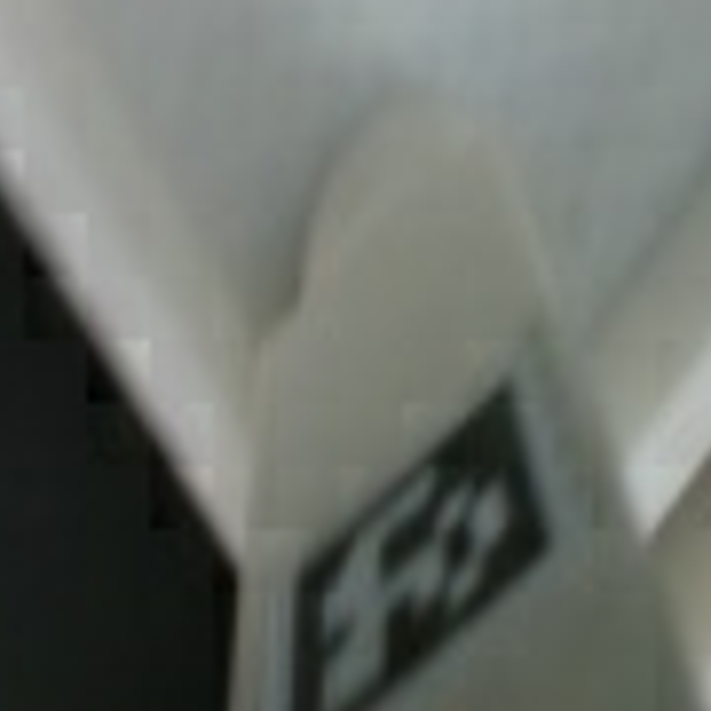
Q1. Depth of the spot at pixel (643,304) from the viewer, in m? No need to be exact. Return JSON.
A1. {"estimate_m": 0.17}

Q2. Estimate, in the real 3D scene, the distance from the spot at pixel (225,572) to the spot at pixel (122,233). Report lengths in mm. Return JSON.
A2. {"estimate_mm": 37}

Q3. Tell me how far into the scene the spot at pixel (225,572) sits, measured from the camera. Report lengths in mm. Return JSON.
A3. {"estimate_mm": 185}

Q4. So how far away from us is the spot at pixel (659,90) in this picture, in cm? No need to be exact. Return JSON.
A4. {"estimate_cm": 17}

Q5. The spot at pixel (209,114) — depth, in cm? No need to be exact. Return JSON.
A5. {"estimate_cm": 17}

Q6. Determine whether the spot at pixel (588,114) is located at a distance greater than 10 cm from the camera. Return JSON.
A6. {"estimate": true}

